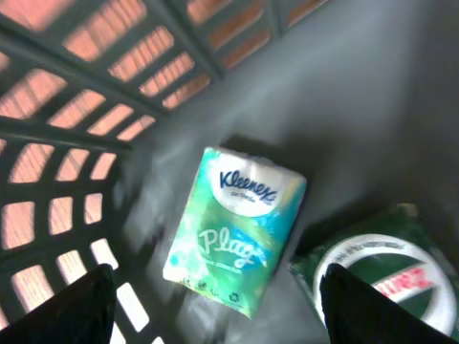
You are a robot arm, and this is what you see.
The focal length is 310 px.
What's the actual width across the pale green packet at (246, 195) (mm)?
Maybe 53 millimetres.
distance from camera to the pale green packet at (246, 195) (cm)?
I'd estimate 15.3 centimetres.
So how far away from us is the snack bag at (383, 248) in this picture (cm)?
14.4 centimetres or so.
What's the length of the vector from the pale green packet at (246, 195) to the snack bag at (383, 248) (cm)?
They're about 6.9 centimetres apart.
